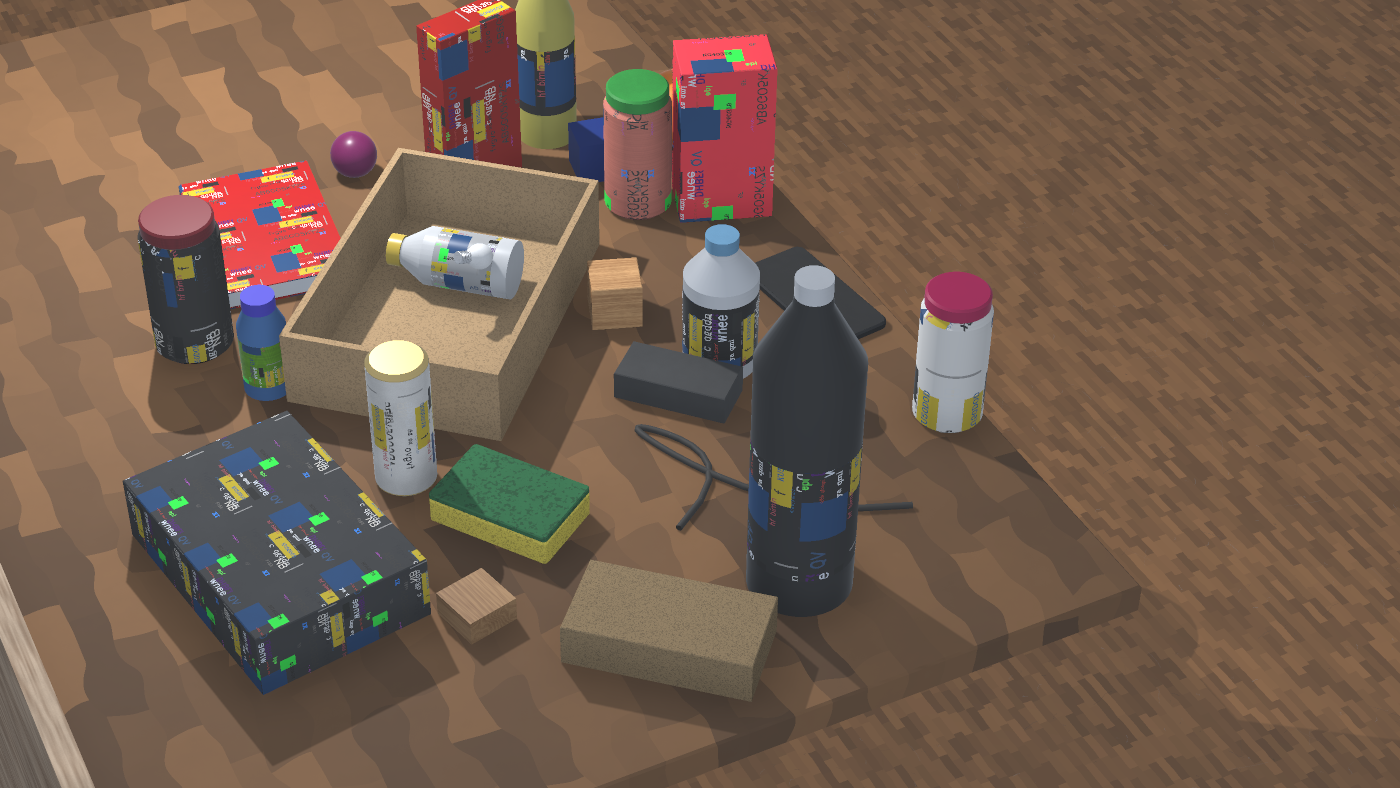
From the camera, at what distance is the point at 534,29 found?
8.036 ft

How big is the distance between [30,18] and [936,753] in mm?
2043

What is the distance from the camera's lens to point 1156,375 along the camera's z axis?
334.5 cm

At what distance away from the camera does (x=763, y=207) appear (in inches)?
96.22

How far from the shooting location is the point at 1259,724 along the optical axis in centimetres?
286.4

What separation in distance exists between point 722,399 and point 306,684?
18.03 inches

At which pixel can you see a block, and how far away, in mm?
(476, 606), 2002 mm

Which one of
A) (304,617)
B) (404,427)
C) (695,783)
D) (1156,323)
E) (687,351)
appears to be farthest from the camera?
(1156,323)

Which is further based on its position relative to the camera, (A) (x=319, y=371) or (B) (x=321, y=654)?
(A) (x=319, y=371)

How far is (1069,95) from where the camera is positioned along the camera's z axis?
12.683 feet

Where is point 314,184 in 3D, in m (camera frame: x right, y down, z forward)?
(-0.377, -0.205, 2.453)

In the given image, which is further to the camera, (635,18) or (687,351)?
(635,18)

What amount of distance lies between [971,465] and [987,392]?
1.15 m

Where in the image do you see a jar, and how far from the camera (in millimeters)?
[637, 144], 2381 millimeters

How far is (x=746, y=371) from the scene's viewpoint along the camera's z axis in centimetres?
225.9

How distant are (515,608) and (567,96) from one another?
681mm

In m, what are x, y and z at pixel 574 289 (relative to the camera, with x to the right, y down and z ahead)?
(-0.118, -0.098, 2.350)

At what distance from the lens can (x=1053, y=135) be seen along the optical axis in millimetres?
3781

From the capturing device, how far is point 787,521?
6.448 ft
